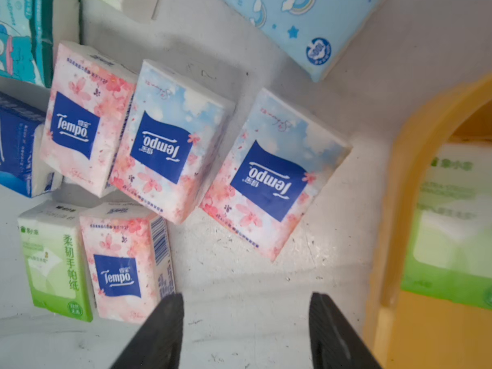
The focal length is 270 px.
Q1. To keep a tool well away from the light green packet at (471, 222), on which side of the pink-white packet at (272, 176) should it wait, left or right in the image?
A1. left

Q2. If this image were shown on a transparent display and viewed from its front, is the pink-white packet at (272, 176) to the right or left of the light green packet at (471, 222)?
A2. left

